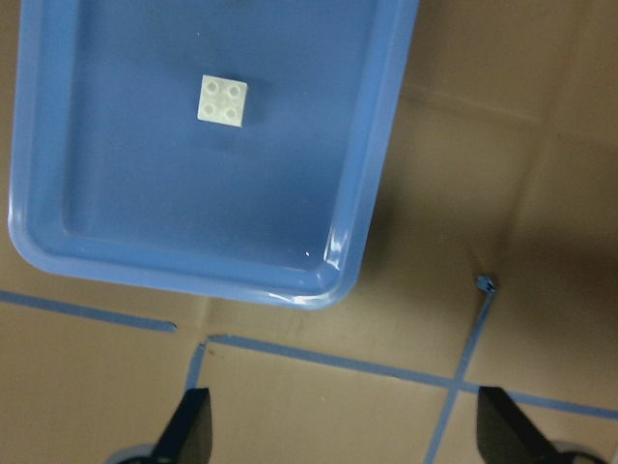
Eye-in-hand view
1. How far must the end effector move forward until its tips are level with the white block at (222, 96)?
21.5 cm.
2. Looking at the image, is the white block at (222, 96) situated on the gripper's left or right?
Left.
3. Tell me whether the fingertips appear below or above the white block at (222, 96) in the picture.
Below.
